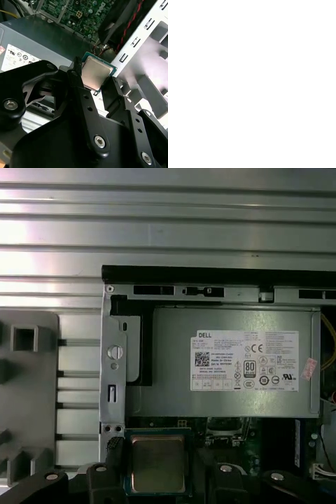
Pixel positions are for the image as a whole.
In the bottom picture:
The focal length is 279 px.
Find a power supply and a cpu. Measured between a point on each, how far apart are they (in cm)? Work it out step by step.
Power supply: at (232, 365), depth ≈ 19.5 cm
Cpu: at (157, 462), depth ≈ 15.1 cm
Gap in the image plane ≈ 7.4 cm
Depth gap = 19.5 - 15.1 = 4.4 cm
Distance = √(gap in the image plane² + depth gap²) = √(7.4² + 4.4²) = 8.6 cm
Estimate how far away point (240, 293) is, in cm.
18.6
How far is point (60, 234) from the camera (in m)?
0.352
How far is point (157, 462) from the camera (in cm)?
15.1
